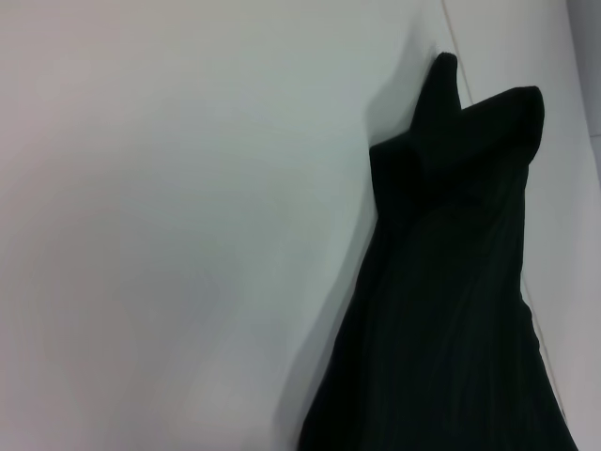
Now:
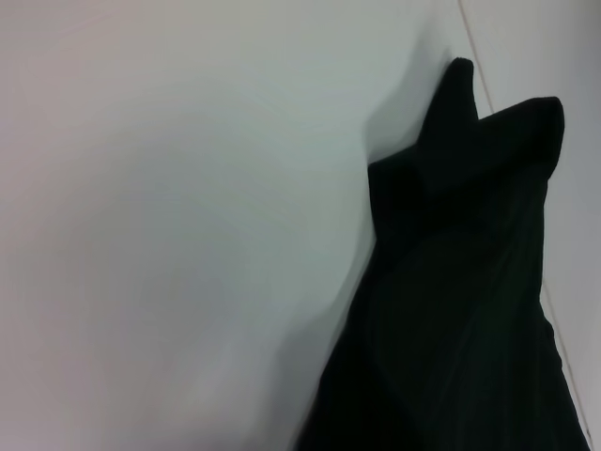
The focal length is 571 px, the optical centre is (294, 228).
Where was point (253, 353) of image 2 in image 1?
[277, 315]
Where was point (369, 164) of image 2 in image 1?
[371, 147]
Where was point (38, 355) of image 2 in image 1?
[105, 303]
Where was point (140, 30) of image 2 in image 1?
[179, 15]
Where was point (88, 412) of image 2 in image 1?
[146, 358]
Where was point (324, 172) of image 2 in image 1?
[332, 153]
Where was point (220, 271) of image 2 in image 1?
[249, 238]
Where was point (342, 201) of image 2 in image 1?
[348, 181]
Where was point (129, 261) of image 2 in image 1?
[175, 224]
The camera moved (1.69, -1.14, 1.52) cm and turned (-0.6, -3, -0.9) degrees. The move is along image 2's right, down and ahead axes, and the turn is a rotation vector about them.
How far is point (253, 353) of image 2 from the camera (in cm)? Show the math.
Same point in image 1: (277, 315)
Lens distortion: small
Without the rotation = (277, 315) rotated by (0.6, 3, 0.9) degrees = (306, 309)
Disparity in x = 306 − 253 = 53 px
Pixels from centre = 306 − 294 = 12 px
Depth = (focal length × move right − pixels from centre × move ahead) / disparity = (571 × 1.69 − 12 × 1.52) / 53 = (964.99 − 18.24) / 53 = 946.75 / 53 = 17.9 cm
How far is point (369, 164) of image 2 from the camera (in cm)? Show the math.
Same point in image 1: (371, 147)
Lens distortion: small
Without the rotation = (371, 147) rotated by (0.6, 3, 0.9) degrees = (403, 142)
Disparity in x = 403 − 369 = 34 px
Pixels from centre = 403 − 294 = 109 px
Depth = (focal length × move right − pixels from centre × move ahead) / disparity = (571 × 1.69 − 109 × 1.52) / 34 = (964.99 − 165.68) / 34 = 799.31 / 34 = 23.5 cm
